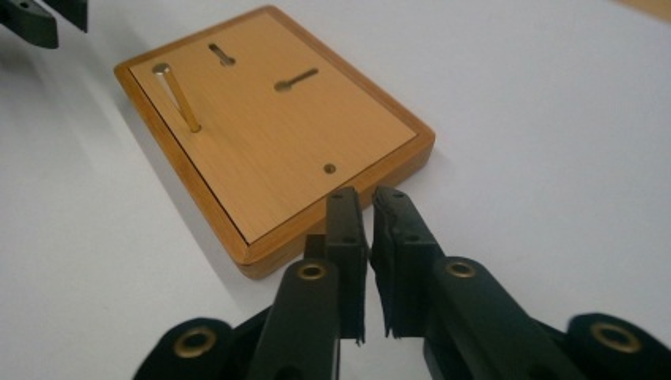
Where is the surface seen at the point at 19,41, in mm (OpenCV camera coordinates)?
(-241, -113, 262)

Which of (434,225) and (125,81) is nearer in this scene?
(434,225)

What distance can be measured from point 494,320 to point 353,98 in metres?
0.163

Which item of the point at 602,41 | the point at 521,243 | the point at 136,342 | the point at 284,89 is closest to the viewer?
the point at 136,342

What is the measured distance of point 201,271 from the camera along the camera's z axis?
0.542 feet

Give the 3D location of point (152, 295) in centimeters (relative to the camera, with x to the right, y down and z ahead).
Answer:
(-8.5, 4.9, 15.9)

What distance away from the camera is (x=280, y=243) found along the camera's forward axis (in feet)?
0.496

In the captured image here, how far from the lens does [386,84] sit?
0.236 m

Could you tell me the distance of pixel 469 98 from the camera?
229 millimetres

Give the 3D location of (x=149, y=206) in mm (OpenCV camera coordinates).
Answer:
(-100, 9, 185)

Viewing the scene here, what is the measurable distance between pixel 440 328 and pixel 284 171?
119 mm

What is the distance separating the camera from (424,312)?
76 millimetres

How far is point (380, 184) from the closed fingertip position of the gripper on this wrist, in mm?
63

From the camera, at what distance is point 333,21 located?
278 mm

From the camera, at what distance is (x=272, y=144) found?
18.1 cm

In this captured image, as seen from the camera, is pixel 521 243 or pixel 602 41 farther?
pixel 602 41

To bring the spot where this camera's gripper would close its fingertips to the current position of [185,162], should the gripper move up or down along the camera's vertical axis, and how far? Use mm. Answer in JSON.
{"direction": "up", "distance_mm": 21}

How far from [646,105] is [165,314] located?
1.019 ft

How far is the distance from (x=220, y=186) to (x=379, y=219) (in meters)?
0.103

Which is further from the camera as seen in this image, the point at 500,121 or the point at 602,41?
the point at 602,41

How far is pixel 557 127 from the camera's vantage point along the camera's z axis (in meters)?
0.215

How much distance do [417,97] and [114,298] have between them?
205 mm

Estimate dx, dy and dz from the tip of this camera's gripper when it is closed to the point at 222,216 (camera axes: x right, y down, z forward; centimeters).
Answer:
(-6.1, 0.6, 4.6)

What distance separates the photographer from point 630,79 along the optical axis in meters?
0.238

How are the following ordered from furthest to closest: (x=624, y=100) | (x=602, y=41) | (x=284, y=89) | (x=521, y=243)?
1. (x=602, y=41)
2. (x=624, y=100)
3. (x=284, y=89)
4. (x=521, y=243)

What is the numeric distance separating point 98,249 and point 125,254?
1.4 centimetres

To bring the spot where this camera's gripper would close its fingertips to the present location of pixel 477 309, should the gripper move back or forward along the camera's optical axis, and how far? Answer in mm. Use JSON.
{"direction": "back", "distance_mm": 55}
